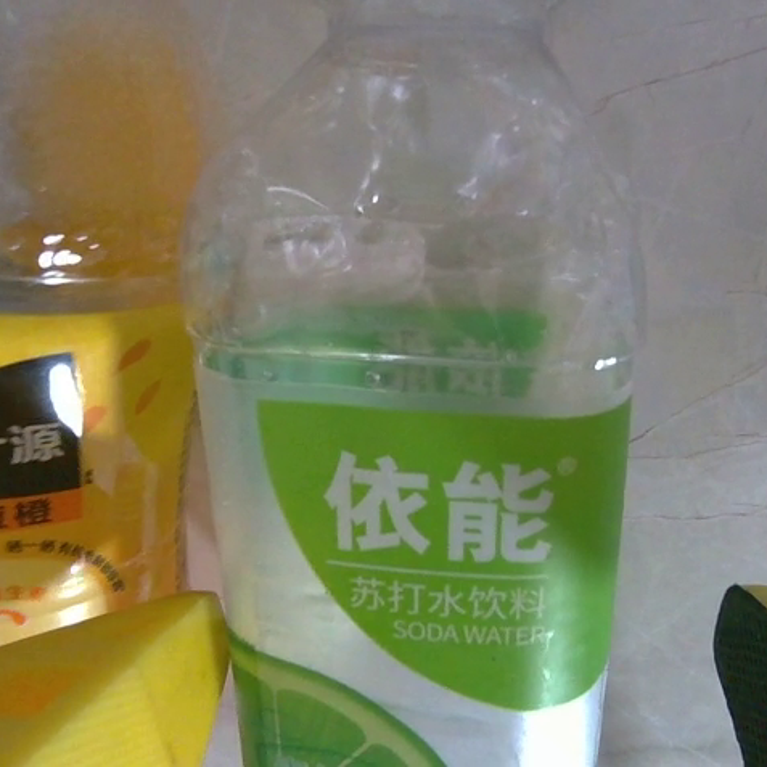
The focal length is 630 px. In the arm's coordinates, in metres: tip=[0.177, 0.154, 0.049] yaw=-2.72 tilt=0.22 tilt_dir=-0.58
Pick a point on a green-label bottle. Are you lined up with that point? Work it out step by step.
Green-label bottle: at (438, 526)
Spot straight below the gripper: (472, 621)
Gap right in the picture ~ -0.003 m
Gap up in the picture ~ 0.022 m
Picture right, in the arm's axes = (cos(yaw), sin(yaw)) = (cos(-2.72), sin(-2.72)) = (-0.912, -0.409)
Picture up, in the arm's axes = (-sin(yaw), cos(yaw)) = (0.409, -0.912)
Move = gap right * picture right + gap up * picture up = -0.003 * (-0.912, -0.409) + 0.022 * (0.409, -0.912) = (0.012, -0.019) m
Target = tip + move = (0.177, 0.154) + (0.012, -0.019) = (0.189, 0.135) m
Length of the move = sqrt(0.012**2 + (-0.019)**2) = 0.022 m
Lined up (within 0.02 m)? 0.022 >= 0.02, so no
